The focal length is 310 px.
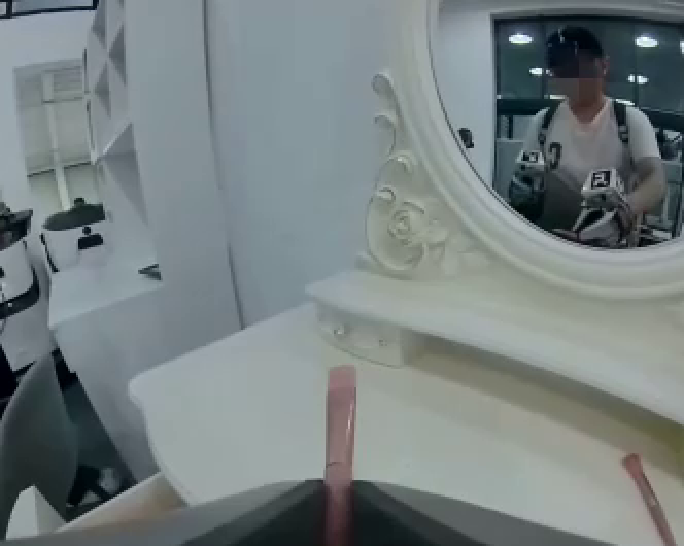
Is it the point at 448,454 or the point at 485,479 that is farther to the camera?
the point at 448,454

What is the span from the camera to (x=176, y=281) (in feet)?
3.083

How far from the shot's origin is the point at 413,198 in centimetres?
47.1

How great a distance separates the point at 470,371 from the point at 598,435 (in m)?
0.188

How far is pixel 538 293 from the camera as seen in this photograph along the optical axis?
0.366 metres

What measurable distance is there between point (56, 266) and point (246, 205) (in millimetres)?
1731

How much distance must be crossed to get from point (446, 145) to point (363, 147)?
0.195 m

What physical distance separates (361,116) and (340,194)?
15.7 centimetres

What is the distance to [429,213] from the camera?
45.8 centimetres

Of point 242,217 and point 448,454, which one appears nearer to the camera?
point 448,454

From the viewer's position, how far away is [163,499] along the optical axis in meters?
0.308

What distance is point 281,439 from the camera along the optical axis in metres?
0.307

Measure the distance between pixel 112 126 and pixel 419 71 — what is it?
3.786ft

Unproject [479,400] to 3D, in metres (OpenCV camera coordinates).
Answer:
(0.175, 0.157, 0.351)

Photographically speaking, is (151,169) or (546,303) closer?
(546,303)

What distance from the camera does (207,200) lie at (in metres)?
0.978

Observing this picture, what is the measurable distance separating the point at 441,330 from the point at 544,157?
0.869 ft

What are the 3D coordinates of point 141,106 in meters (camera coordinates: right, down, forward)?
(-0.571, -0.504, 0.783)

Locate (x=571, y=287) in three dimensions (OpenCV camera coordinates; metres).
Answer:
(0.281, 0.008, 0.332)

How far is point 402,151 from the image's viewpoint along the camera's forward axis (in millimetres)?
465

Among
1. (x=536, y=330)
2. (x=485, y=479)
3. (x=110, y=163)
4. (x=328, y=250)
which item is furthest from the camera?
(x=110, y=163)

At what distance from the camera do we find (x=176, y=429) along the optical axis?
31.9 centimetres

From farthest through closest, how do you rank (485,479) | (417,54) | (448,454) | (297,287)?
(297,287)
(417,54)
(448,454)
(485,479)
